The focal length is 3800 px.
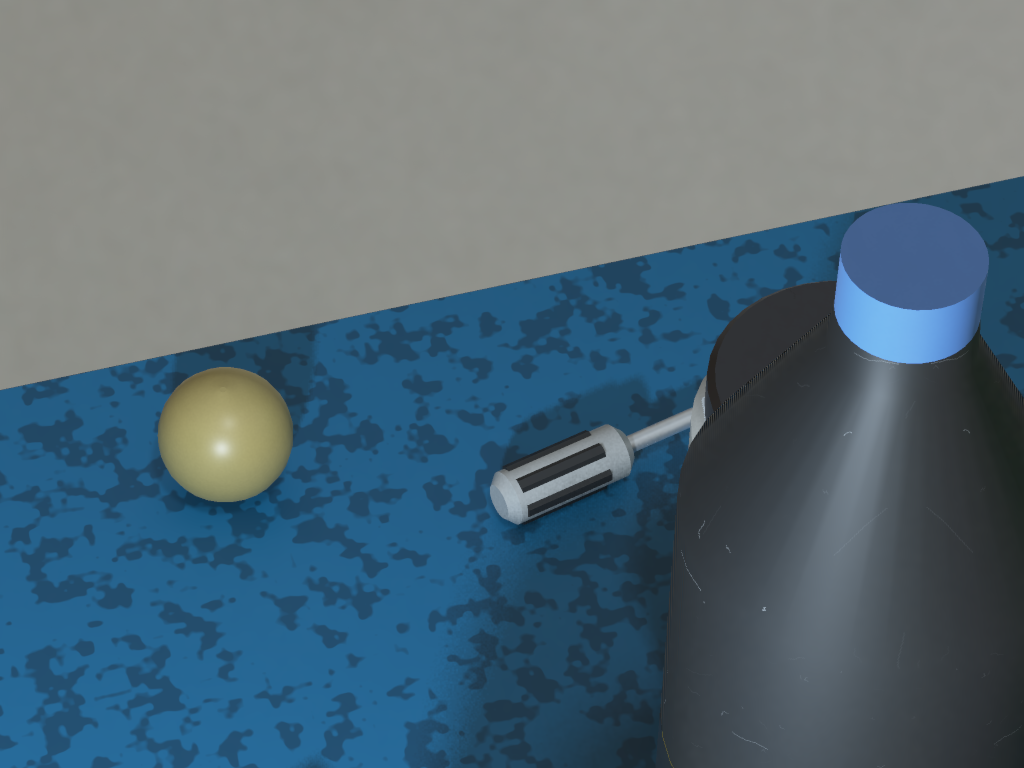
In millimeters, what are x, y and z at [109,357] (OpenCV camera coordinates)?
(-241, -16, 2268)

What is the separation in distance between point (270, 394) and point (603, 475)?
101 mm

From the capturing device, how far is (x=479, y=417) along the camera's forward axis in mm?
1148

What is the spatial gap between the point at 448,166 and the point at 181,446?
1291 millimetres

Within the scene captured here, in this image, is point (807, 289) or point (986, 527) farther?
point (807, 289)

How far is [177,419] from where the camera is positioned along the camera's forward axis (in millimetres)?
1101

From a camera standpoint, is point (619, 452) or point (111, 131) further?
point (111, 131)

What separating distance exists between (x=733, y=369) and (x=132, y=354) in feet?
4.322

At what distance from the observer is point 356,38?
2.456 meters

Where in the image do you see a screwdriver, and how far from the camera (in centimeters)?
(573, 469), 111.4 centimeters

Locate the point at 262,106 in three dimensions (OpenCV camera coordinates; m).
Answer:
(-0.159, -0.176, 2.412)

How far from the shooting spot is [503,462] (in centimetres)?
113.7

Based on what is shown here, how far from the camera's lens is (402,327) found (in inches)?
46.15

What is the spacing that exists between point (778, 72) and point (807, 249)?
1.257 metres

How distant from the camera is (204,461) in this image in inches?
43.22

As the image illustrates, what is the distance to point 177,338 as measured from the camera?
2279mm

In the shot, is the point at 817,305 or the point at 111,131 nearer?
the point at 817,305

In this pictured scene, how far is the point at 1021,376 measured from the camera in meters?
1.163
